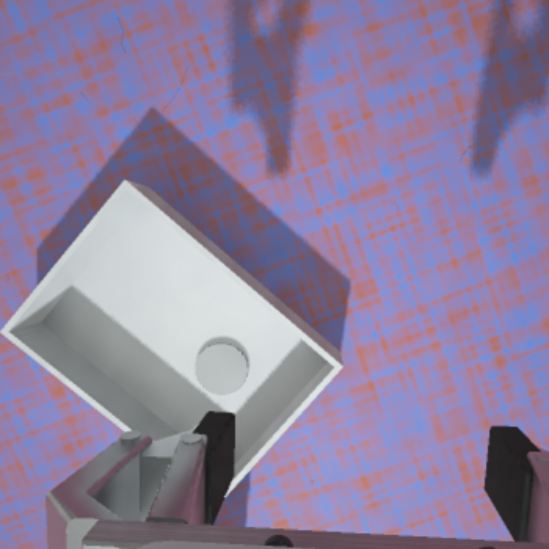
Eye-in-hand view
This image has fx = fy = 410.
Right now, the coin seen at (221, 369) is 8.2 cm from the gripper tips.
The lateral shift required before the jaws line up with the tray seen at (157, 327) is 8.5 cm left.
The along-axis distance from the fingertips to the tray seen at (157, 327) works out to 6.0 cm.
